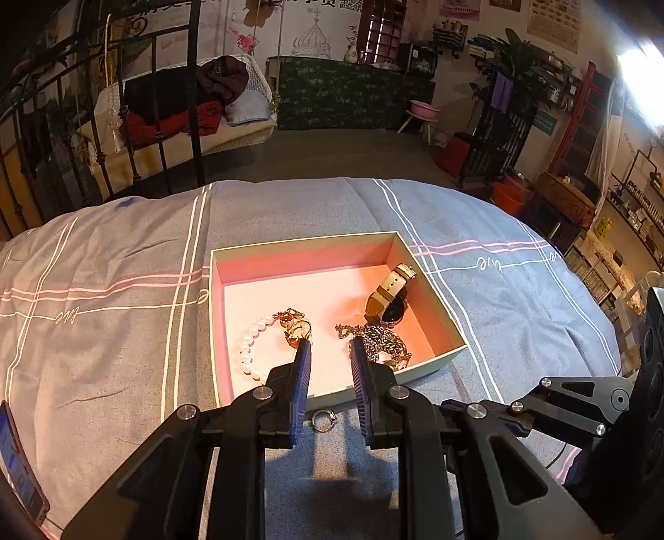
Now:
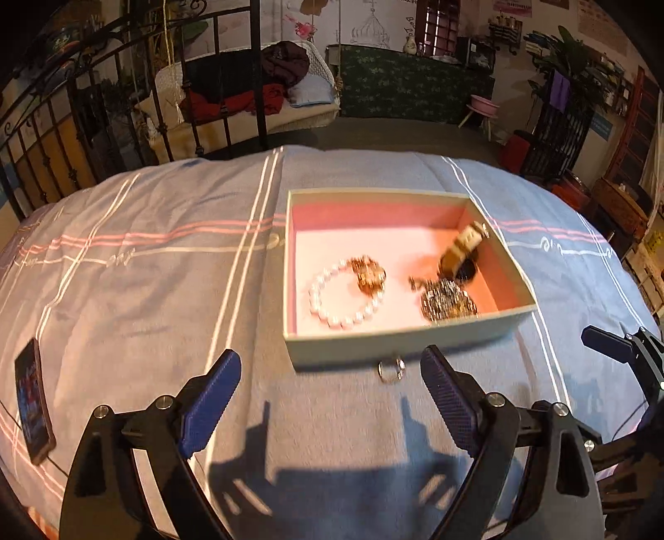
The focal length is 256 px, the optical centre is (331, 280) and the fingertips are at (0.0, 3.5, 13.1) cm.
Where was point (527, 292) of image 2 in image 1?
[457, 334]
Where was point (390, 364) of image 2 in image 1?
[322, 414]
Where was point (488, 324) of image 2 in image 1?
[418, 368]
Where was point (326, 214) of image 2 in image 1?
[251, 266]
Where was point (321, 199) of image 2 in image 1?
[244, 252]
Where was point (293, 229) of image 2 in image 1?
[220, 284]
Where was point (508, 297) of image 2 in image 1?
[438, 337]
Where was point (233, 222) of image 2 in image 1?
[166, 275]
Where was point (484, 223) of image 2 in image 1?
[411, 263]
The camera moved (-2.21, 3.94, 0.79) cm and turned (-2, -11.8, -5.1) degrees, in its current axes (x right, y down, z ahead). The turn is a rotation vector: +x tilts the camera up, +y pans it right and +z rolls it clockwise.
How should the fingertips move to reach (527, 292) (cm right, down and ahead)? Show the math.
In image 1: (457, 334)
Lens distortion: too large to triangulate
Depth by eye ≈ 17.1 cm
Right of the camera ≈ 16.7 cm
Down from the camera ≈ 1.1 cm
From the fingertips = (right, down, depth) − fingertips = (16.7, 1.1, 17.1) − (0.0, 3.5, 13.1) = (16.7, -2.4, 4.0) cm
Between the fingers? no
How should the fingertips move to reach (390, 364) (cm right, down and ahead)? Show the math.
In image 1: (322, 414)
Lens distortion: too large to triangulate
Depth by eye ≈ 18.0 cm
Right of the camera ≈ 4.4 cm
Down from the camera ≈ 6.3 cm
From the fingertips = (right, down, depth) − fingertips = (4.4, 6.3, 18.0) − (0.0, 3.5, 13.1) = (4.4, 2.8, 4.9) cm
Between the fingers? no
